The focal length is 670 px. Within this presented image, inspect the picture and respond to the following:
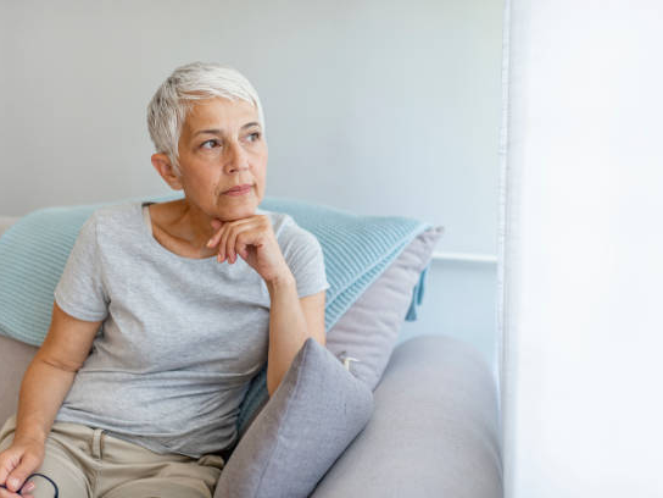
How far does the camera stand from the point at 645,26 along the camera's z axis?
0.66 m

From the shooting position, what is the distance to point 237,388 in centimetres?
131

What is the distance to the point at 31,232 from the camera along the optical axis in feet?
5.08

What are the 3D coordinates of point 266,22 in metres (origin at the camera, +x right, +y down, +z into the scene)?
(-0.18, -0.62, 1.83)

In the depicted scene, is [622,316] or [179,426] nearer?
[622,316]

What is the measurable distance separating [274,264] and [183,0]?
42.7 inches

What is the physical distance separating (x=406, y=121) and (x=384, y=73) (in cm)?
14

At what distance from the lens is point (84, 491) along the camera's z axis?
115cm

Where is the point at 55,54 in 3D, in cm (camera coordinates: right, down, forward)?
(-85, -60, 204)

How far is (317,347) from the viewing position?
38.4 inches

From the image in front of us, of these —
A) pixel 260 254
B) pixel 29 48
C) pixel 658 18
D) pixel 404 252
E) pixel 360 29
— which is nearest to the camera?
pixel 658 18

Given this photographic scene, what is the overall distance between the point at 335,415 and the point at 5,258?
3.07 ft

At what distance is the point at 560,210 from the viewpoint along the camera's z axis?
76 cm

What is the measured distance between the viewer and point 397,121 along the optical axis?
5.75 feet

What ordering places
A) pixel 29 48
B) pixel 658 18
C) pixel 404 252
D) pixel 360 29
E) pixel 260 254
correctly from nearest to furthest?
pixel 658 18
pixel 260 254
pixel 404 252
pixel 360 29
pixel 29 48

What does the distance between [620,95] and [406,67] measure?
109 cm

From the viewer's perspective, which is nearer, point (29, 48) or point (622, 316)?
point (622, 316)

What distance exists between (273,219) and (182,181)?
0.20m

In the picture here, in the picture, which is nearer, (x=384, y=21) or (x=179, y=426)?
(x=179, y=426)

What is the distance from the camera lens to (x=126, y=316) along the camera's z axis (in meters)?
1.23

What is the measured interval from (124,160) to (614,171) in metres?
1.64

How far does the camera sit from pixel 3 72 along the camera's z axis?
6.85 feet

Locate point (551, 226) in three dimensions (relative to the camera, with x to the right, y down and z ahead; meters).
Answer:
(0.25, -0.03, 0.77)
